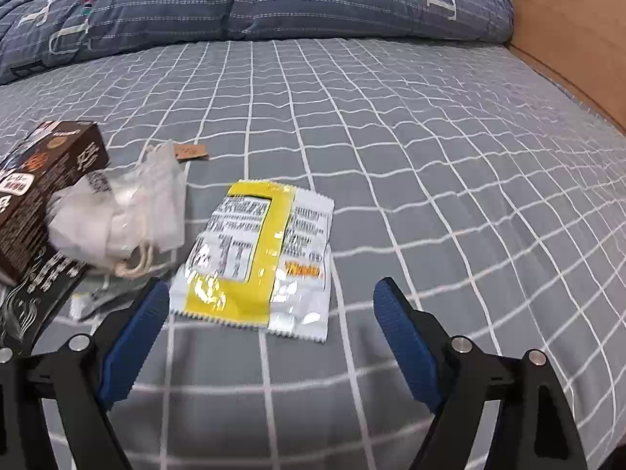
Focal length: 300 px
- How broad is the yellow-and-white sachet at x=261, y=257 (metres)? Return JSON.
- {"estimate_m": 0.080}
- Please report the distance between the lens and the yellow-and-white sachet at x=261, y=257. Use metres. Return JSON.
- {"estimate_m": 0.164}
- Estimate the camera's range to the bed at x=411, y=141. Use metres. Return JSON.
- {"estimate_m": 0.273}
